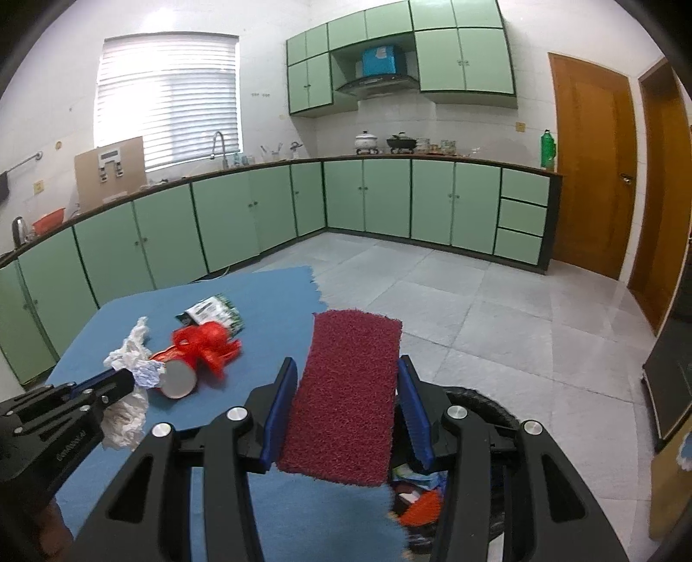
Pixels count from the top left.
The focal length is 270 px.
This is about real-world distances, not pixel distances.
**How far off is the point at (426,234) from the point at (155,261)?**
2.09 meters

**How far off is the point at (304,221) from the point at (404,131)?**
1.41 meters

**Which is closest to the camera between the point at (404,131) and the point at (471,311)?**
The point at (471,311)

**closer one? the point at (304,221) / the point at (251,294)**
The point at (251,294)

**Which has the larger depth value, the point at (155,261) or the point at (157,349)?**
The point at (155,261)

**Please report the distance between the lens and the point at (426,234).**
2.16 meters

